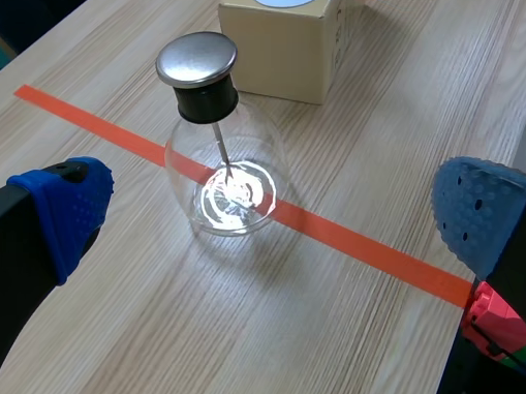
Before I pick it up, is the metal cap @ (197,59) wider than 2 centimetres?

Yes.

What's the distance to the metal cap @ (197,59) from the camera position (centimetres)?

23.5 centimetres.

